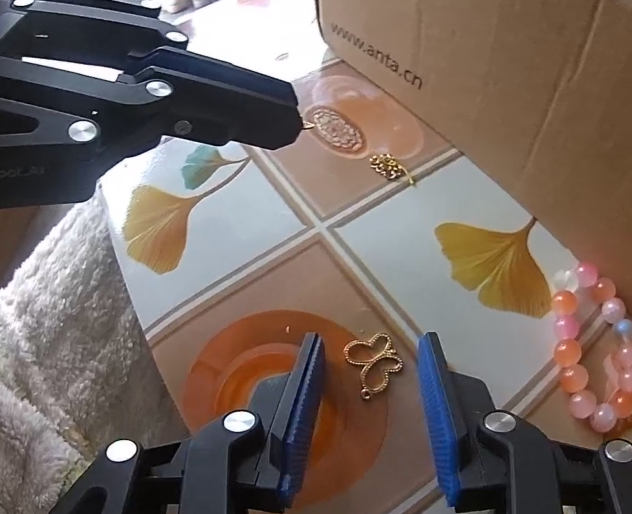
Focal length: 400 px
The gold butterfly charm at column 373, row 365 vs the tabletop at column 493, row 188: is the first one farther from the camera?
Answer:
Nope.
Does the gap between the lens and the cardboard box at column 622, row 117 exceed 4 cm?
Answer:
Yep.
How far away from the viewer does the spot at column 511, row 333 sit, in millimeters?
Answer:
It's about 135 mm away.
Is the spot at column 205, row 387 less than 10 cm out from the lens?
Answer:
Nope.
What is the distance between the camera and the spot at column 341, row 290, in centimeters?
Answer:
Roughly 15.3 cm.
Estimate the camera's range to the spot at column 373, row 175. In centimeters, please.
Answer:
18.0 cm or so.
